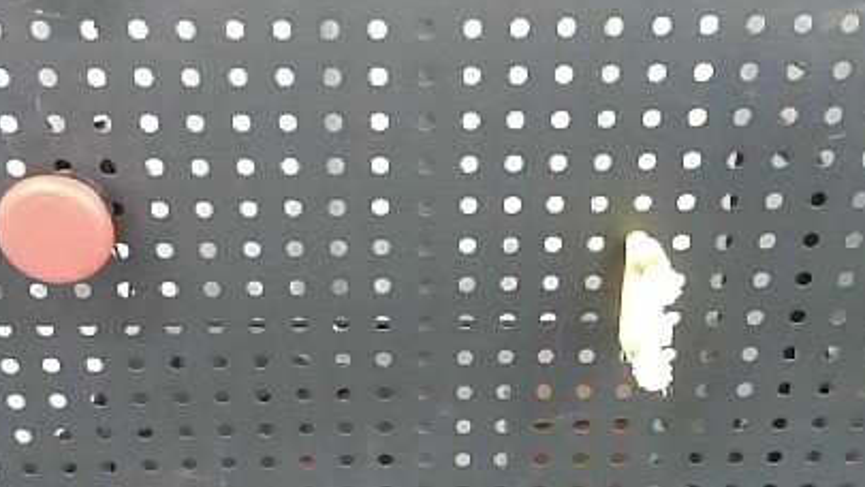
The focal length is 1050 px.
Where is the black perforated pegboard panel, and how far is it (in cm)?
(381, 122), 36.6 cm
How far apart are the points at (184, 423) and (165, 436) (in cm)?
1.0
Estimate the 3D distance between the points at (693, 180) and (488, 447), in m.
0.13
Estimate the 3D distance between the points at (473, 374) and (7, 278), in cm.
17.8
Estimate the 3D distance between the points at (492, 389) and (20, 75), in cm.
20.6
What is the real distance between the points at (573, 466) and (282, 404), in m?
0.12
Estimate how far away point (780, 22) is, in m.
0.35
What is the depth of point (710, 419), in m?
0.42
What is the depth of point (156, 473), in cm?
42.5
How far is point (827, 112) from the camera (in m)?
0.37
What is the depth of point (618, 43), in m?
0.35
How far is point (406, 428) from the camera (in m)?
0.42
